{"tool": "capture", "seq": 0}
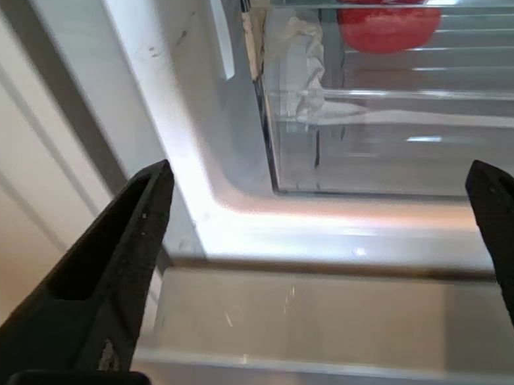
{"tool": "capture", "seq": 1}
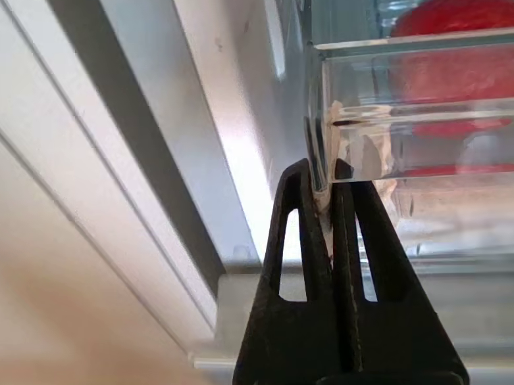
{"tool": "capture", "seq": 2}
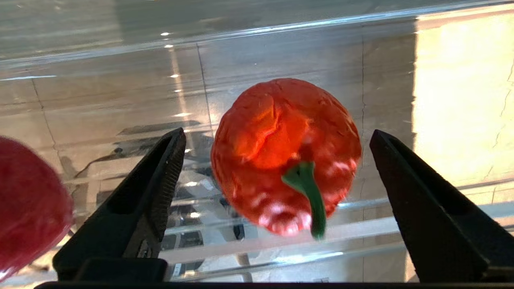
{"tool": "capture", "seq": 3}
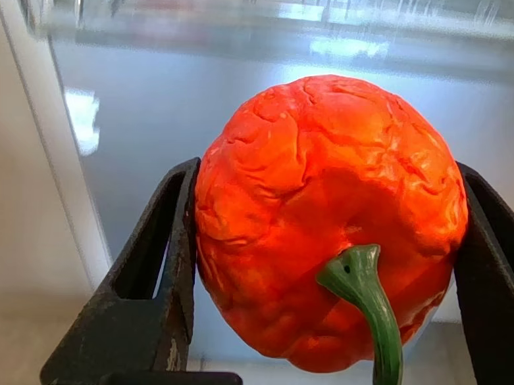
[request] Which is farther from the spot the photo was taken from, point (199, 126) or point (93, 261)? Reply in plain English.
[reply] Ranking point (199, 126) and point (93, 261) by depth, the farther comes out as point (93, 261).
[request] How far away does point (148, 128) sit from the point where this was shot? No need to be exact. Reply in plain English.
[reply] The depth of point (148, 128) is 23 inches.
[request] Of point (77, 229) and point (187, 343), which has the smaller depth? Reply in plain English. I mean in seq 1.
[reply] In the depth comparison of point (77, 229) and point (187, 343), the closer one is point (77, 229).
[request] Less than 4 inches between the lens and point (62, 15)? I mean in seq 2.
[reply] no
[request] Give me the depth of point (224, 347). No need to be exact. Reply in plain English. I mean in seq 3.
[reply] The depth of point (224, 347) is 37 inches.
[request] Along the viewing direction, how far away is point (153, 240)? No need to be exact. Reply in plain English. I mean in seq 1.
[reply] The z-distance from the camera to point (153, 240) is 13 inches.
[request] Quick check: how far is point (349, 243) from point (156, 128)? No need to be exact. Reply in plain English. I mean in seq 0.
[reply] The segment joining point (349, 243) and point (156, 128) has a length of 6 inches.
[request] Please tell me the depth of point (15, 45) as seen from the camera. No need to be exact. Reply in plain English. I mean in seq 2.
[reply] The distance from the camera to point (15, 45) is 8 inches.
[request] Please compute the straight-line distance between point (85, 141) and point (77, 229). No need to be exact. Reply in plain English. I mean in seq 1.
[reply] The distance separating point (85, 141) and point (77, 229) is roughly 4 inches.
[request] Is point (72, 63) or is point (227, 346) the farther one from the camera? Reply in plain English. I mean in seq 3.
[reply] Of point (72, 63) and point (227, 346), the one with the larger depth is point (227, 346).
